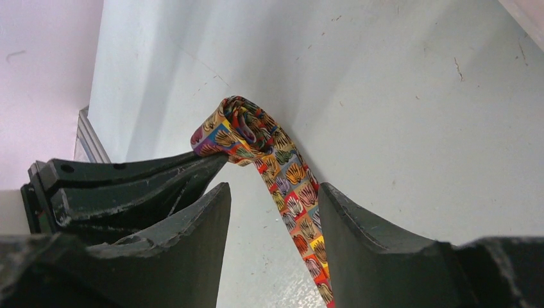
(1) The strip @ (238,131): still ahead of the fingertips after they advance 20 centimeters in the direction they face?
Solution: No.
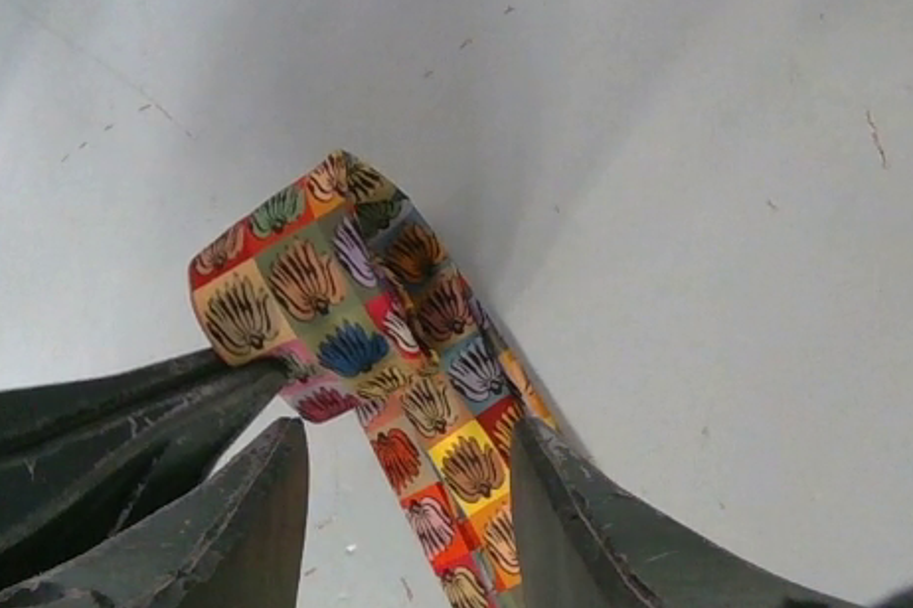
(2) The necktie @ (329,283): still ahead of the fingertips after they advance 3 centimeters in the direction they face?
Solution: Yes.
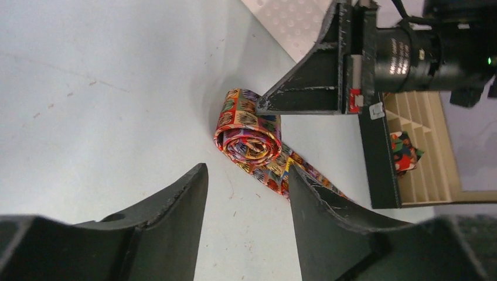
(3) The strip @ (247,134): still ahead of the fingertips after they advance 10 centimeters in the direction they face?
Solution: No.
